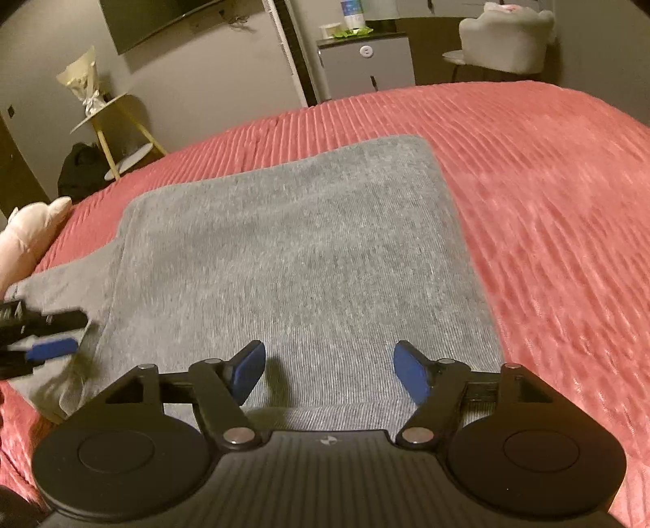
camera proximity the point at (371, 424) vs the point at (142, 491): The point at (142, 491)
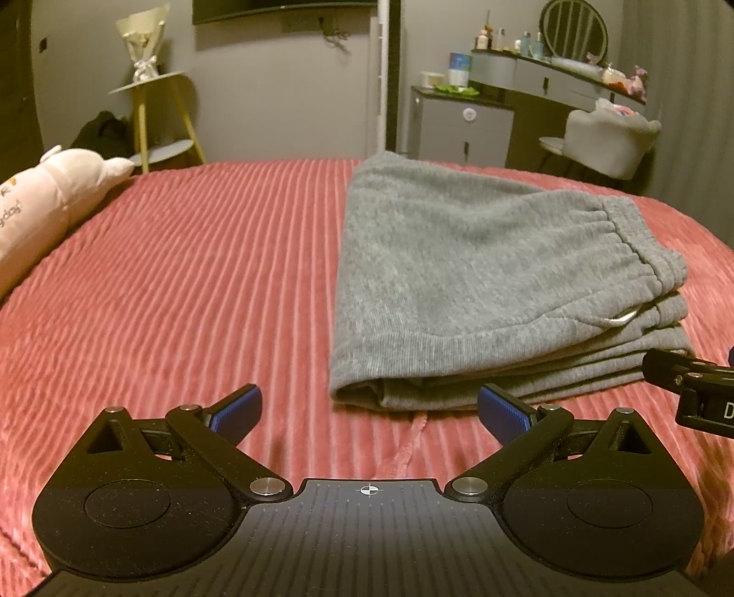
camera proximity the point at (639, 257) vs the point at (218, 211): The point at (639, 257)
